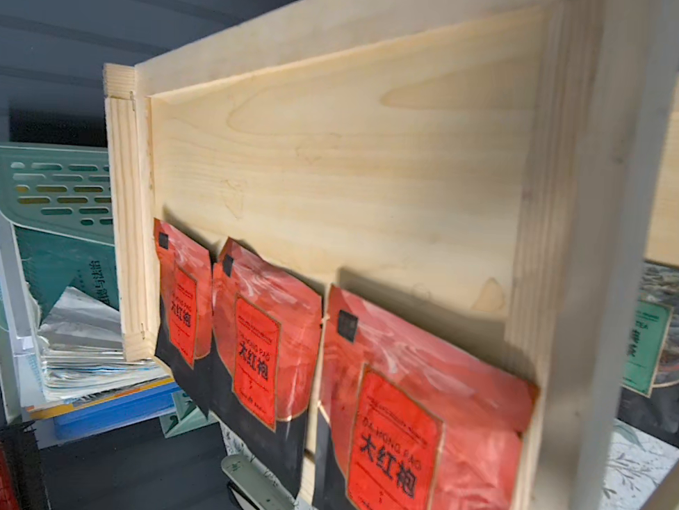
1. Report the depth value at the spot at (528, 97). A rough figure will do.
110 millimeters
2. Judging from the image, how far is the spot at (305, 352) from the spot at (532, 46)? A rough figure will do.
125 millimeters
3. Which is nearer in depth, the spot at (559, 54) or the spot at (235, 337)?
the spot at (559, 54)
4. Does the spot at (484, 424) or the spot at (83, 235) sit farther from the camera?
the spot at (83, 235)
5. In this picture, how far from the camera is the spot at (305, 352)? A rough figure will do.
185 millimeters
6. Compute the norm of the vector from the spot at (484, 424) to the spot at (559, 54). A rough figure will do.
80 millimeters
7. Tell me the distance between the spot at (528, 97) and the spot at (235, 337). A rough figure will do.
164 millimeters
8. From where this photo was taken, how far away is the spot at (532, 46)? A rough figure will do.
109 millimeters
